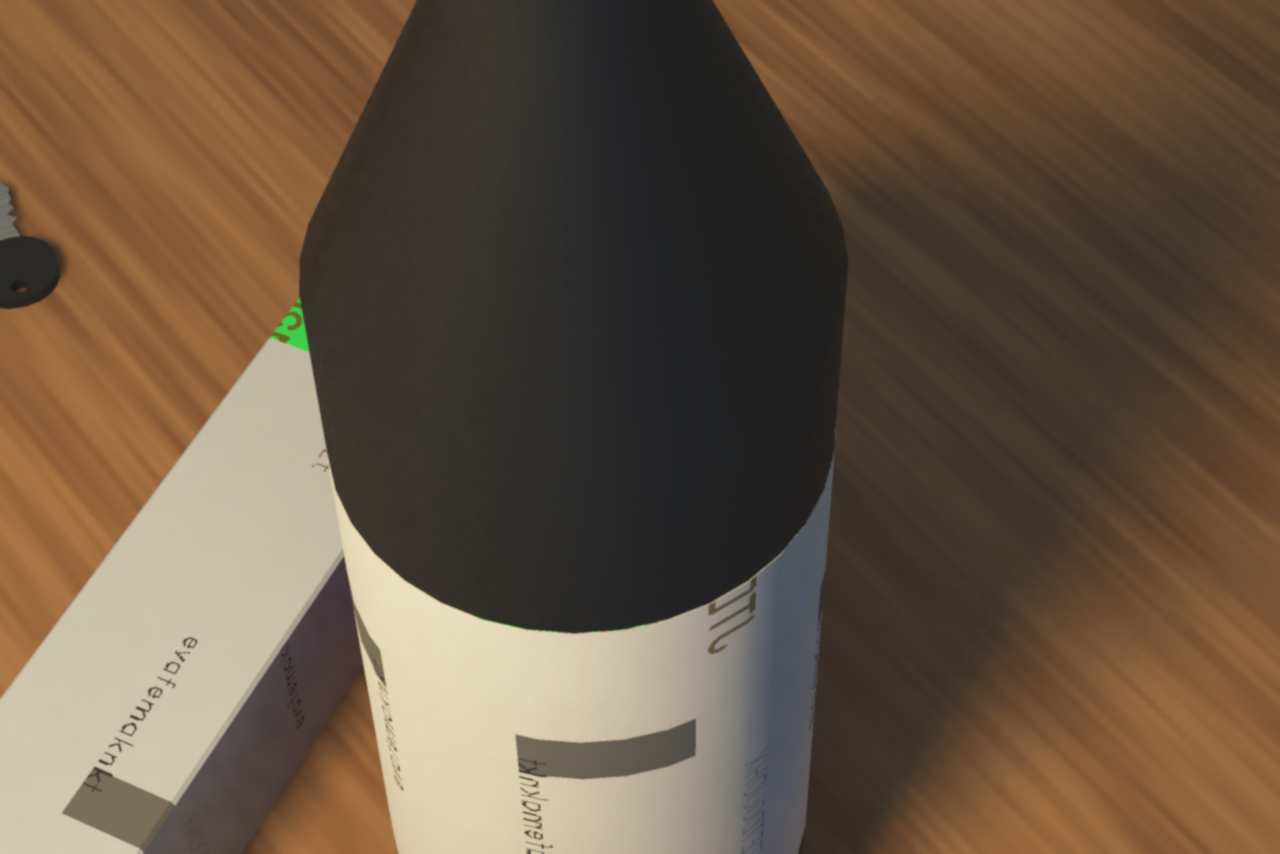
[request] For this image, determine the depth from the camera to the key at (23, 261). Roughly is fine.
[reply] Estimated at 60 centimetres.
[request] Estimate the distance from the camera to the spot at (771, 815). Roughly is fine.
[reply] 43 centimetres from the camera.
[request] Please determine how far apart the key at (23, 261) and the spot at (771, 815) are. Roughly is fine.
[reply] The distance is about 26 centimetres.
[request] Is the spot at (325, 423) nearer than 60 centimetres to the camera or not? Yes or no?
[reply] yes
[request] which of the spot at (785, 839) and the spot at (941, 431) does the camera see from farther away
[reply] Probably the spot at (941, 431).
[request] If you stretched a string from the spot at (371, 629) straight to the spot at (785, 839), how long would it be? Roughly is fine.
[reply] It comes to 9 centimetres.
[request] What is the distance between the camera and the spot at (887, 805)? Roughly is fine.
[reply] 51 centimetres, roughly.
